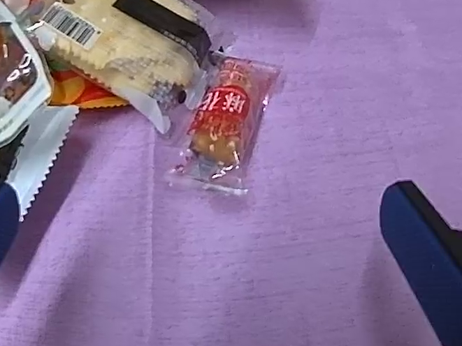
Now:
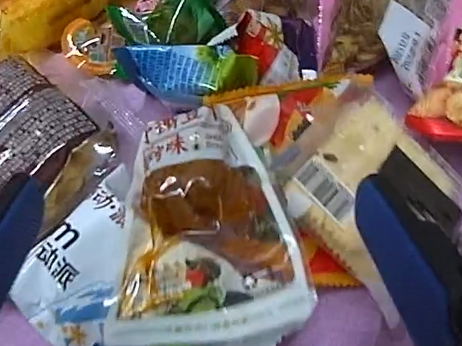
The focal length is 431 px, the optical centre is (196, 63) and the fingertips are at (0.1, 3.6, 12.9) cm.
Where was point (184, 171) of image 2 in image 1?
out of view
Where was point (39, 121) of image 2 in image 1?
out of view
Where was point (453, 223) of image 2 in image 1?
[196, 38]
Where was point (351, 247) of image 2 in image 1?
[101, 65]
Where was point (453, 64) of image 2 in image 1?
out of view
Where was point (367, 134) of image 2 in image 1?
out of view
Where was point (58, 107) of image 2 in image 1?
out of view
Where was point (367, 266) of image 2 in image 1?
[125, 81]
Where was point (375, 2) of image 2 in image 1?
out of view
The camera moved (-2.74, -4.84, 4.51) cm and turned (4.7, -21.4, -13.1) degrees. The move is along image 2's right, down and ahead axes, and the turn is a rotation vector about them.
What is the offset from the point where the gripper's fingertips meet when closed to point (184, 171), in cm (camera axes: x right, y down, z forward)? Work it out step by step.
Same point in image 1: out of view, so can't triangulate
Depth ≈ 13.6 cm
Right of the camera = (x − centre x) × depth / focal length = (184 − 196) × 13.6 / 431 = -0.4 cm
Down from the camera = (y − centre y) × depth / focal length = (171 − 63) × 13.6 / 431 = 3.4 cm
Offset = (right, down, depth) − fingertips = (-0.4, 3.4, 13.6) − (0.1, 3.6, 12.9) = (-0.5, -0.2, 0.7) cm
If I closed now, would that point be between the fingertips? maybe
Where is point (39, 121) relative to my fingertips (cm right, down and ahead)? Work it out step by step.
Same point in image 1: out of view, so can't triangulate
Depth ≈ 17.1 cm
Right of the camera ≈ -6.6 cm
Down from the camera ≈ 2.5 cm
Offset = (right, down, depth) − fingertips = (-6.6, 2.5, 17.1) − (0.1, 3.6, 12.9) = (-6.7, -1.1, 4.2) cm
If I closed now, would that point be between the fingertips? no
